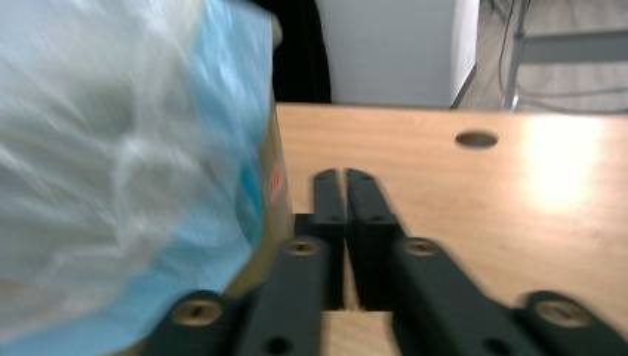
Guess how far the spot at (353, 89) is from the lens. Roughly 1.99 m.
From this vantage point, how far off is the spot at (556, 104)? Roughly 1.71 m.
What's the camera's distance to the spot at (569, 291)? Roughly 0.22 m.
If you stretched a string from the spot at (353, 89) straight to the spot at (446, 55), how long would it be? Roughly 0.56 m.
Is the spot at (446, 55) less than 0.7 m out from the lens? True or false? False.
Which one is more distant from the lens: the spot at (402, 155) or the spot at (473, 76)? The spot at (473, 76).
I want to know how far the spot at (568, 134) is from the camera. Roughly 0.38 m.
